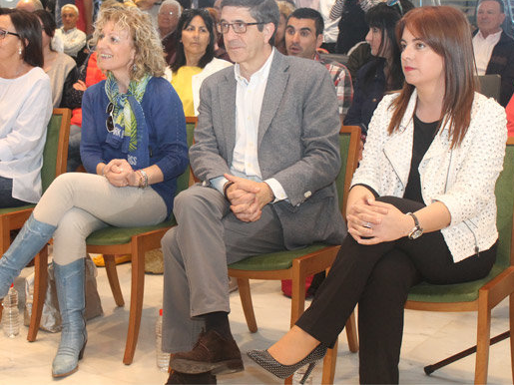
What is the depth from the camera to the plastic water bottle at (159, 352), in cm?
272.7
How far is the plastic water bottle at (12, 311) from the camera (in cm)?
313.3
